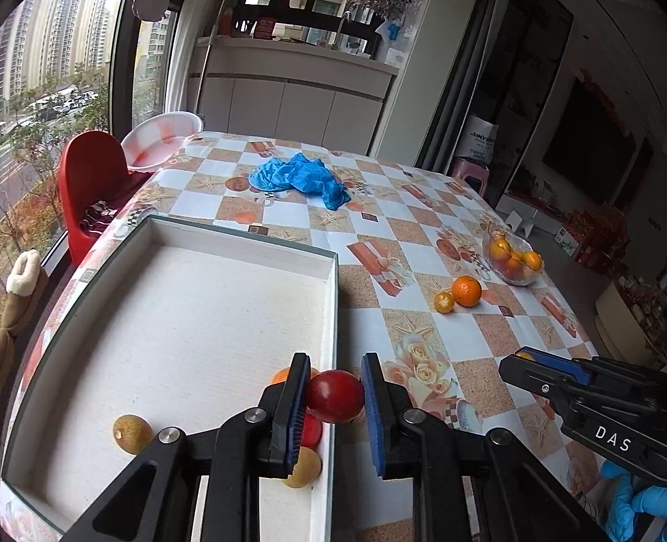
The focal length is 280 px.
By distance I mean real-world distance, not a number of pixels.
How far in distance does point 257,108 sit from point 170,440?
1687 mm

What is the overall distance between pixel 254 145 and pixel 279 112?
1.079 meters

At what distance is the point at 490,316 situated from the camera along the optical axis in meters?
0.324

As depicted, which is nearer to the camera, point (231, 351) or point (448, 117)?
point (231, 351)

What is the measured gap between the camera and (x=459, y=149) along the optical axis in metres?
1.580

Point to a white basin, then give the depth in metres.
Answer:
[163,139], 1.059 metres

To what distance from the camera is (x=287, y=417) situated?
76 millimetres

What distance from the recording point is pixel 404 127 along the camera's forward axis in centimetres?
146.1

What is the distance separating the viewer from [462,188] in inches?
27.97

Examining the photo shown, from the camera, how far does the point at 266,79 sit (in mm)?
1276

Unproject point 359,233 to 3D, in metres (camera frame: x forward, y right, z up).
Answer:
(0.384, 0.035, 0.051)

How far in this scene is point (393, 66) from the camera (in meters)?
1.412

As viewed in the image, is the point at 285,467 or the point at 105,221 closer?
the point at 285,467

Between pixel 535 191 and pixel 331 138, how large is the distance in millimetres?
2219

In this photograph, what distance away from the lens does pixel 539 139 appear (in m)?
1.972

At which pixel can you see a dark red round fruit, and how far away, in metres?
(334, 395), 0.103 metres

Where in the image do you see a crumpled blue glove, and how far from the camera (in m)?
(300, 178), 0.428 m

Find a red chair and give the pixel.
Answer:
(88, 176)

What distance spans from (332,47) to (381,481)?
224.9 cm

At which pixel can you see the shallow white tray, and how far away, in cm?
[171,305], 21.8 cm

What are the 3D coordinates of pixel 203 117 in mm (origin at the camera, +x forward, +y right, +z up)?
(1242, -685, 827)

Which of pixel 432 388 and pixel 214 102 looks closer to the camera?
pixel 432 388
